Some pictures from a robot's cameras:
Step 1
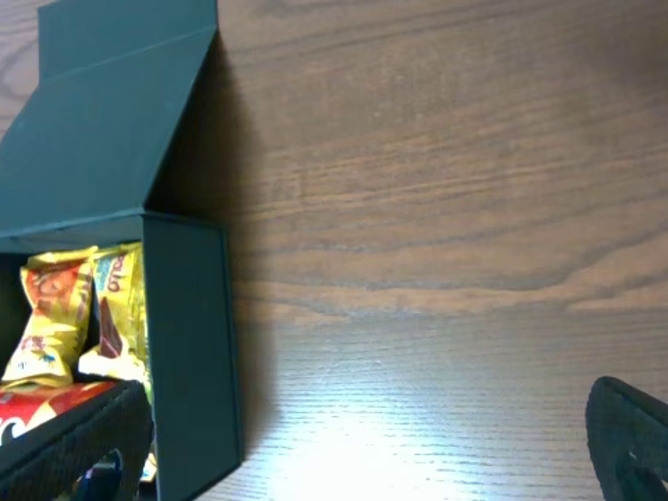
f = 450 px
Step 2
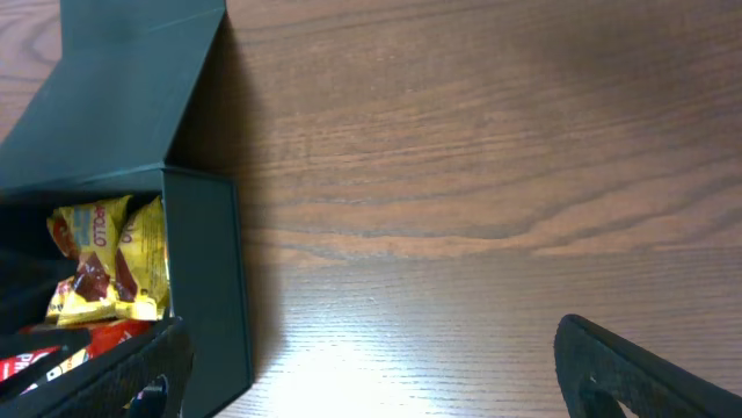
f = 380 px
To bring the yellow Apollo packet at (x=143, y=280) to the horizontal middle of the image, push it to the right.
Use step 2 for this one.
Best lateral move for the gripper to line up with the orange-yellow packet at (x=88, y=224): left.
